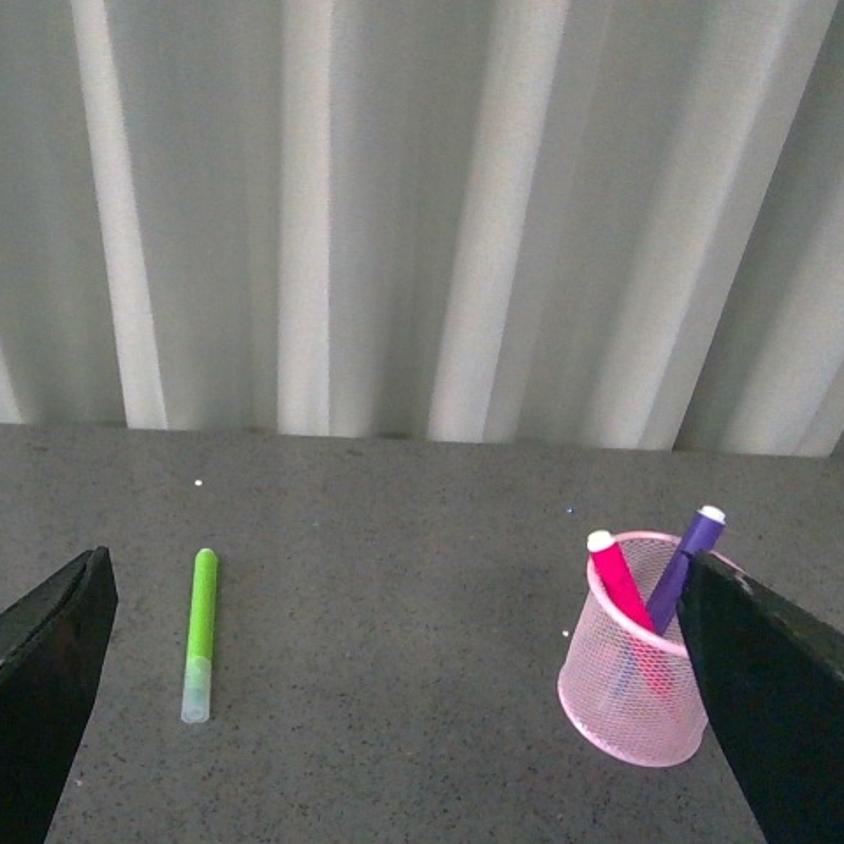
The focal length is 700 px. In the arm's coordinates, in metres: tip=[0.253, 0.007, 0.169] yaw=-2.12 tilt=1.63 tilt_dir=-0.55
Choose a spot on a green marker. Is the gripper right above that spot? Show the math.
Green marker: at (199, 630)
Going straight down, the gripper lands: below the image
Error right in the image ≈ -0.080 m
Error up in the image ≈ 0.259 m
Image right, in the arm's axes = (cos(yaw), sin(yaw)) = (cos(-2.12), sin(-2.12)) = (-0.522, -0.853)
Image up, in the arm's axes = (-sin(yaw), cos(yaw)) = (0.853, -0.522)
Move = error right · image right + error up · image up = -0.080 · (-0.522, -0.853) + 0.259 · (0.853, -0.522) = (0.263, -0.067) m
Target = tip + move = (0.253, 0.007) + (0.263, -0.067) = (0.516, -0.060) m
Length of the move = √(0.263² + (-0.067)²) = 0.271 m
Lined up (within 0.02 m)? 0.271 ≥ 0.02, so no
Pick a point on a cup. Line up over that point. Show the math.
Cup: at (623, 700)
Going straight down, the gripper lands: below the image
Error right in the image ≈ 0.158 m
Error up in the image ≈ 0.188 m
Image right, in the arm's axes = (cos(yaw), sin(yaw)) = (cos(-2.12), sin(-2.12)) = (-0.522, -0.853)
Image up, in the arm's axes = (-sin(yaw), cos(yaw)) = (0.853, -0.522)
Move = error right · image right + error up · image up = 0.158 · (-0.522, -0.853) + 0.188 · (0.853, -0.522) = (0.078, -0.233) m
Target = tip + move = (0.253, 0.007) + (0.078, -0.233) = (0.331, -0.226) m
Length of the move = √(0.078² + (-0.233)²) = 0.246 m
Lined up already (within 0.02 m)? 0.246 ≥ 0.02, so no
